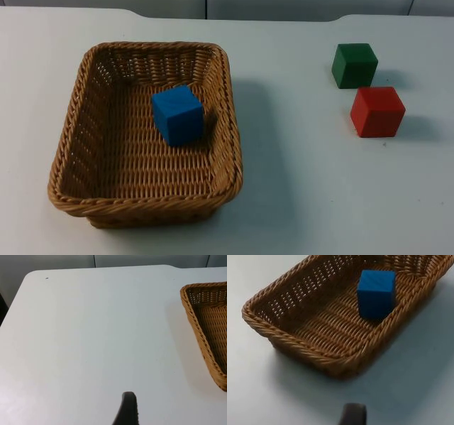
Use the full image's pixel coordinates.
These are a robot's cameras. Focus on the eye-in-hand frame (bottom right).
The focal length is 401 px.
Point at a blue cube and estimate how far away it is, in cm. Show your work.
Position in the image: (377, 292)
Endpoints: (376, 270), (376, 321)
Size in the image = 321 - 270 = 51 px
Real size ≈ 7.5 cm
Distance = focal length * real size / size in the image = 401 * 7.5 / 51 = 59.0 cm
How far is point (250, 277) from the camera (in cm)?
71.5
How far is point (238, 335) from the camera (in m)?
0.603
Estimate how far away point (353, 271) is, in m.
0.696
